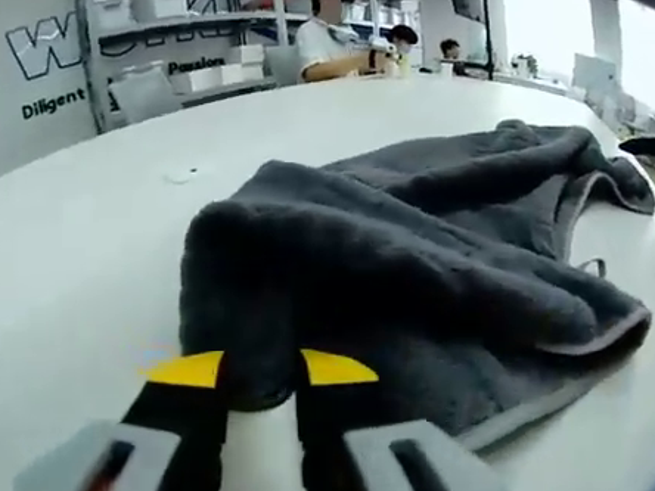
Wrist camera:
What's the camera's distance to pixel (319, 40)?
1332 mm.
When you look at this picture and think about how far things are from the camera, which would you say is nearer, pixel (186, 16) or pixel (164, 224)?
Pixel (164, 224).
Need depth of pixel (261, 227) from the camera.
120 mm.
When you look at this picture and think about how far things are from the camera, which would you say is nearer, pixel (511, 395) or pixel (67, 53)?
Pixel (511, 395).
